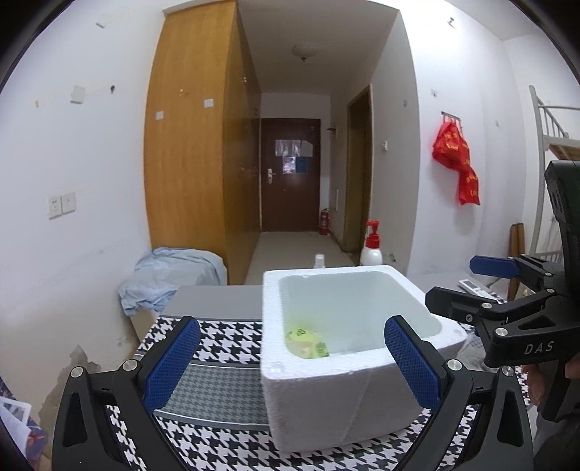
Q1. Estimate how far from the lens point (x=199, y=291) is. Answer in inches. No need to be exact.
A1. approximately 21 in

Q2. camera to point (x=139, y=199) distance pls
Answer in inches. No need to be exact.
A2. approximately 48 in

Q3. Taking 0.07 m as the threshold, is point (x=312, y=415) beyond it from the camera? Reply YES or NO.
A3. YES

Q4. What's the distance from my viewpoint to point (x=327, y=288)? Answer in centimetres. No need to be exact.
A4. approximately 29 cm

